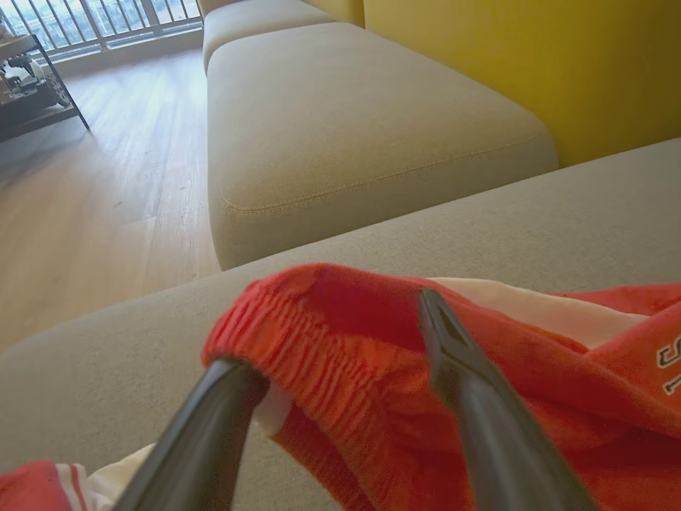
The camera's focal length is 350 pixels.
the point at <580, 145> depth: 562 millimeters.
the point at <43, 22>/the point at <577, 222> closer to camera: The point at <577, 222>.
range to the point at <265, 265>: 341 millimeters.
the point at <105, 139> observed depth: 1705 millimeters.
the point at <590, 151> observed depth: 556 millimeters.
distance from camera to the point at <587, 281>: 249 millimeters.
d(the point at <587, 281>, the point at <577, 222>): 77 millimeters.
